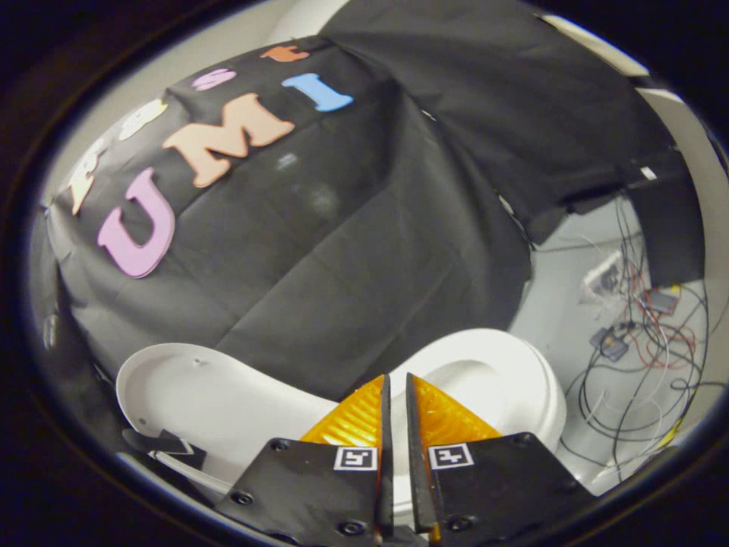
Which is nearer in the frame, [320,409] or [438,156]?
[320,409]

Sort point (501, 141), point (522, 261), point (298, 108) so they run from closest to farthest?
point (298, 108), point (501, 141), point (522, 261)

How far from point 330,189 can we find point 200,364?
611 millimetres

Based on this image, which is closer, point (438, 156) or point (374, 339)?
point (374, 339)

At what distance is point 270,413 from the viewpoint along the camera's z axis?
383mm

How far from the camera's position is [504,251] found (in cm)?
86.8

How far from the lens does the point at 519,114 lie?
0.620 m

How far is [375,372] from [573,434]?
23.57 inches

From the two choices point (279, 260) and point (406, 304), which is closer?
point (279, 260)

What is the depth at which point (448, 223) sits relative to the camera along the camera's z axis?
80.0cm

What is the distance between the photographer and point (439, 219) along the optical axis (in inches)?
31.27

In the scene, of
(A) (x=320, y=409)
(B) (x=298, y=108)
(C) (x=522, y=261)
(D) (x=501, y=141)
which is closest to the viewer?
(A) (x=320, y=409)

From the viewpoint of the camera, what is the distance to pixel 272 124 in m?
0.607

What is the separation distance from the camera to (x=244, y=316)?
1.993 ft

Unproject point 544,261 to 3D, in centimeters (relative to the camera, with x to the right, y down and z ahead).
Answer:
(78.9, -7.0, 89.6)

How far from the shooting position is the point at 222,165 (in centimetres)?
56.5

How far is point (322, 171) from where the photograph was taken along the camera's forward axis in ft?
2.239

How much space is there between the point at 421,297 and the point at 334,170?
525 mm

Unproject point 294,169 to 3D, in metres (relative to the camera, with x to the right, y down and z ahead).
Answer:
(-0.214, -0.346, 0.652)

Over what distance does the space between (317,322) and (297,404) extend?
0.268 m

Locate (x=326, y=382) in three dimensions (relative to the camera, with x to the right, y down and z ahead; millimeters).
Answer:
(-121, 359, 656)

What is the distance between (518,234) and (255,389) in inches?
44.66

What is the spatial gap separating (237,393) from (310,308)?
33.9cm
